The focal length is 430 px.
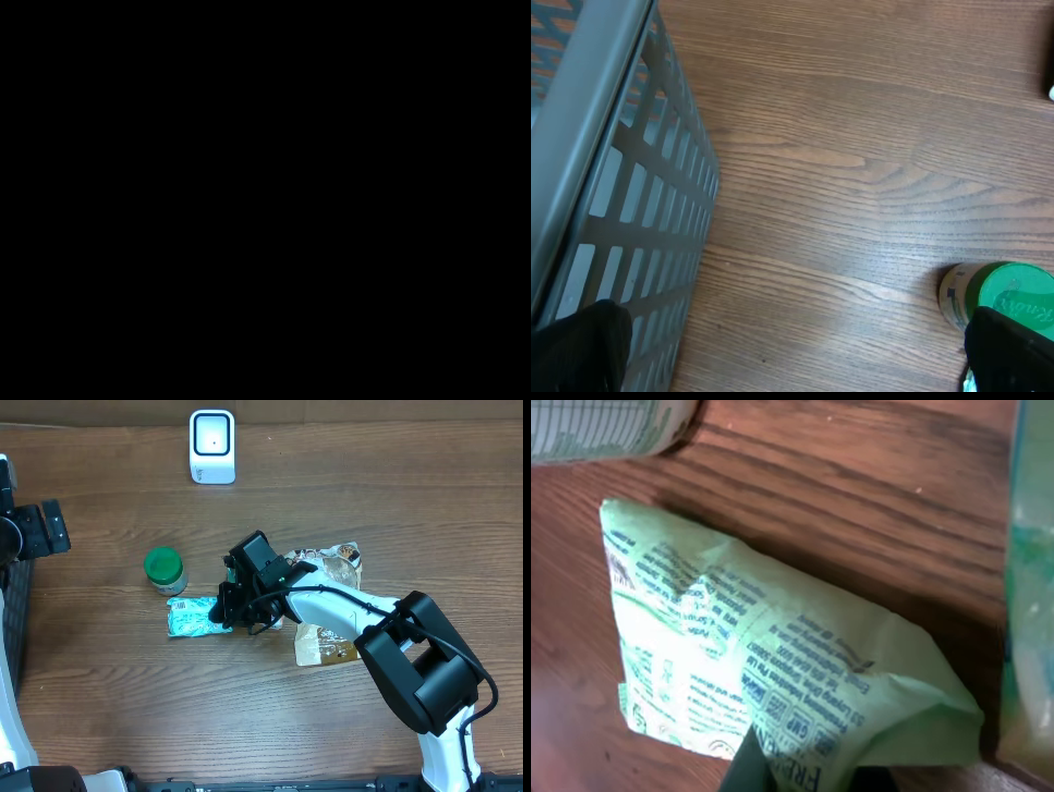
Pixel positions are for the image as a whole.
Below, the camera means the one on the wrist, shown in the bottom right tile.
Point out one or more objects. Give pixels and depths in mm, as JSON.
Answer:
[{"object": "crumpled green packet", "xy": [760, 663], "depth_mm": 84}]

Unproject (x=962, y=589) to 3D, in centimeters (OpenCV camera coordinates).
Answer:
(3.3, -0.1, 8.1)

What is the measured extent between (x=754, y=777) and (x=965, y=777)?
0.05 m

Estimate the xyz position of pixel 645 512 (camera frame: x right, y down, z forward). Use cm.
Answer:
(-4.2, -2.4, 12.5)

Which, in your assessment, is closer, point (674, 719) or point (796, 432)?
point (796, 432)

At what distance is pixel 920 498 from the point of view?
81 mm

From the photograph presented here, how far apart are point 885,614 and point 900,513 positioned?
0.02m

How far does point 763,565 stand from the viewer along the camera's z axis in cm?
10.2

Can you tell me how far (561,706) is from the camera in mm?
308

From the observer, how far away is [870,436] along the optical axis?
8.5 cm

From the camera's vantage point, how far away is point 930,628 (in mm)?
88

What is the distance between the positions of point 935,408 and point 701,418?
70mm

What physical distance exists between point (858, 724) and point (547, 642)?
27.6 centimetres

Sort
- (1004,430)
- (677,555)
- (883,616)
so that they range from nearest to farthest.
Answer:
(1004,430), (883,616), (677,555)

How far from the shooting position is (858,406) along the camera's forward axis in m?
0.09

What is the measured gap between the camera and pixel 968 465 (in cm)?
7.3

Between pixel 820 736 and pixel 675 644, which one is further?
pixel 675 644

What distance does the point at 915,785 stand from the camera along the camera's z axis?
0.10m
